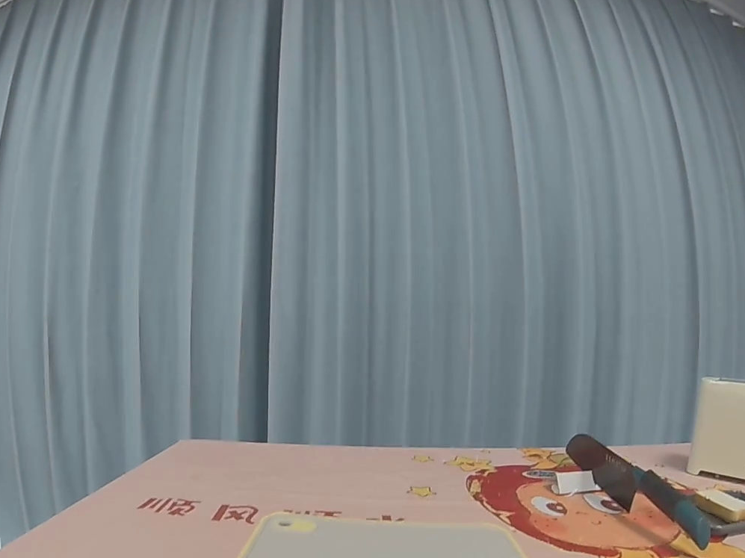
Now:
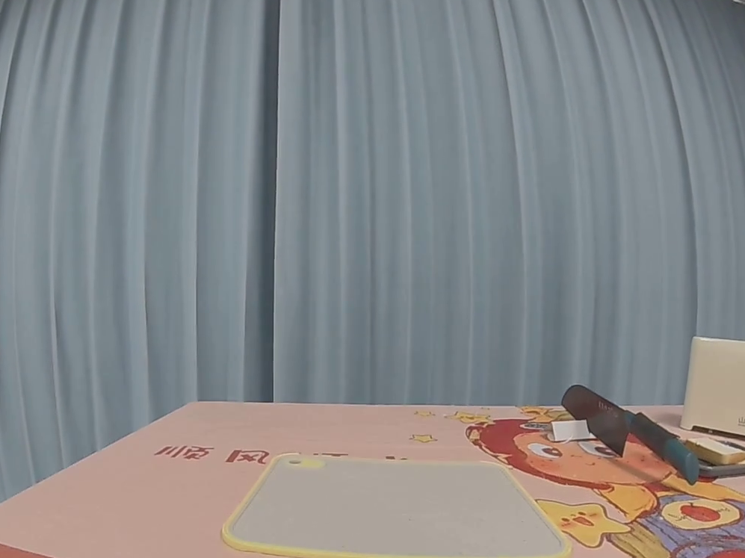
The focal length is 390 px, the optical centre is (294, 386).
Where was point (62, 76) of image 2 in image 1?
[61, 95]
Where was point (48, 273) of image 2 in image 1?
[42, 295]
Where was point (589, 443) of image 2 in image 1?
[594, 496]
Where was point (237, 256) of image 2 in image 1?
[233, 283]
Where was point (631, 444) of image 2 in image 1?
[639, 499]
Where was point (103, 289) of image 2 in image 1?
[97, 313]
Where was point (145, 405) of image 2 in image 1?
[137, 432]
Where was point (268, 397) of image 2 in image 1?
[262, 429]
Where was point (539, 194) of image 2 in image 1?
[540, 222]
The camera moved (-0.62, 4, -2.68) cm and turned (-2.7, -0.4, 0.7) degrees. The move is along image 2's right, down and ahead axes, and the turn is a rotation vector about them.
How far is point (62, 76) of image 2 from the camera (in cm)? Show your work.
Same point in image 1: (61, 95)
Lens distortion: too large to triangulate
Depth ~ 118.9 cm
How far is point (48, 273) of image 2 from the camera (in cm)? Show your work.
Same point in image 1: (42, 295)
Lens distortion: too large to triangulate
Depth ~ 132.5 cm
